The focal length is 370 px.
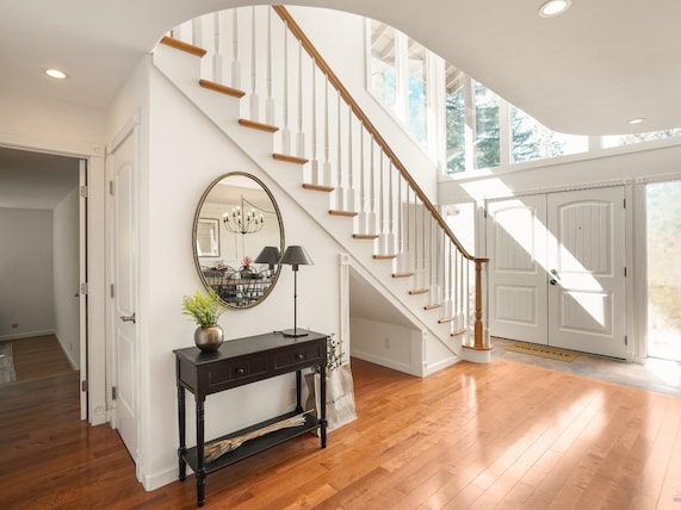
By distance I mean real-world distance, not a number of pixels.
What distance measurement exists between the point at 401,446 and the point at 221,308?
1552 mm

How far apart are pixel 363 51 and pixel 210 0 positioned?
3.95 meters

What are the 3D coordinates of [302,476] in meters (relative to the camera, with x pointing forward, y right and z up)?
(2.20, -0.23, -1.34)

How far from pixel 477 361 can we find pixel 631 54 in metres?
3.23

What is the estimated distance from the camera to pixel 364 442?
8.46ft

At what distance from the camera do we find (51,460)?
236 cm

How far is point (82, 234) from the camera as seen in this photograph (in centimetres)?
293

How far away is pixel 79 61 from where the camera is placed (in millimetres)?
2144

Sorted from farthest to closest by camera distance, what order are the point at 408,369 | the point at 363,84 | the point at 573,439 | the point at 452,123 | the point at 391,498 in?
the point at 452,123, the point at 363,84, the point at 408,369, the point at 573,439, the point at 391,498

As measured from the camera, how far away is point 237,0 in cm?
165

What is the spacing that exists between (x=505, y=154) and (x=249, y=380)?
4876mm

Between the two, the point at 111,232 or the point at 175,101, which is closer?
the point at 175,101

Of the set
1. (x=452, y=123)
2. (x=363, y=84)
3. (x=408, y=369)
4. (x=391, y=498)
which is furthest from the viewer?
(x=452, y=123)

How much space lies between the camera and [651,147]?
4139mm

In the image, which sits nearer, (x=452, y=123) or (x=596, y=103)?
(x=596, y=103)

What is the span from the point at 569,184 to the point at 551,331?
195cm

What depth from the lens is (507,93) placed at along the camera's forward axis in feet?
8.88

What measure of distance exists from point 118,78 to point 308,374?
2450 millimetres

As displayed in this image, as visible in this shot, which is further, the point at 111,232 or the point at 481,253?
the point at 481,253

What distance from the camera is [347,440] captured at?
2.61m

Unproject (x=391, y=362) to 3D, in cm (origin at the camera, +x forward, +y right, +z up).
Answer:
(414, 58, -122)

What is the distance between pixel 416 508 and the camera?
1.93m

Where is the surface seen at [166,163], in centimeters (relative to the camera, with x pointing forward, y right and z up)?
(214, -103, 54)
